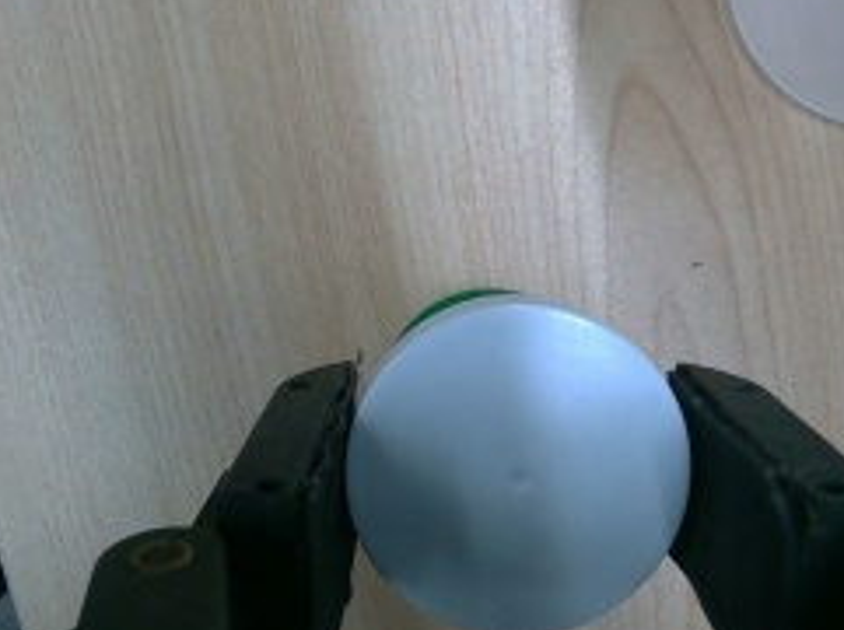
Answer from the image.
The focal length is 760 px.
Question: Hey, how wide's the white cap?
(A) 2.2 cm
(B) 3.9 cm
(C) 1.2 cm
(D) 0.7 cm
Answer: B

